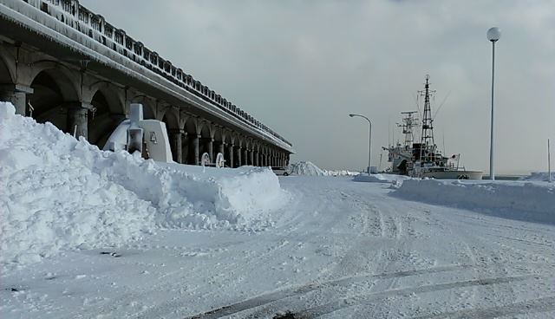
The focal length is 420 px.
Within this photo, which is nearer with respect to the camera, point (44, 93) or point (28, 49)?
point (28, 49)

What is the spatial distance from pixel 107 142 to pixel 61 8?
23.6ft

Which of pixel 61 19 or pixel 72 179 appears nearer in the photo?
pixel 72 179

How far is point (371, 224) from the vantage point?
34.6 ft

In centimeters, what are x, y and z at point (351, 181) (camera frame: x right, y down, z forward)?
(651, 194, 3706)

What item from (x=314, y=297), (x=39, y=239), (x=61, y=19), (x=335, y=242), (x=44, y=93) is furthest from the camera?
(x=44, y=93)

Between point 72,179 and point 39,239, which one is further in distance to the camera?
point 72,179

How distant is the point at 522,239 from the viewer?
8781 millimetres

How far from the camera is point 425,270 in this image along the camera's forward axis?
242 inches

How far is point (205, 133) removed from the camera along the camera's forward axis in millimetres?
50125

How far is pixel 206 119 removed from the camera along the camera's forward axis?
152ft

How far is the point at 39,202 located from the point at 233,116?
45109 mm

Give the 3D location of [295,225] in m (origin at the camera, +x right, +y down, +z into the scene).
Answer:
(0.43, 1.60, 10.17)

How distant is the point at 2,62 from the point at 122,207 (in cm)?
1405

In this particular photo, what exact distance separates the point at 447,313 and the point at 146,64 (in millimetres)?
25532

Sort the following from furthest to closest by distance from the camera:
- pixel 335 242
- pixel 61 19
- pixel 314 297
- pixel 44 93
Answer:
pixel 44 93
pixel 61 19
pixel 335 242
pixel 314 297

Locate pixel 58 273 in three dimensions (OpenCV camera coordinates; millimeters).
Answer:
(-2936, 1529, 5660)

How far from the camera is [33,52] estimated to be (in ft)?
64.8

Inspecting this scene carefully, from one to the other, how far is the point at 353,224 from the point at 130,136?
427 inches

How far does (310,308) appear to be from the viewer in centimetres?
459

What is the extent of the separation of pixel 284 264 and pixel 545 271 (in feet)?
12.5

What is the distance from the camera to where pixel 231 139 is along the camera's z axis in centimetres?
6016

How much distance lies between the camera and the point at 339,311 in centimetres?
448
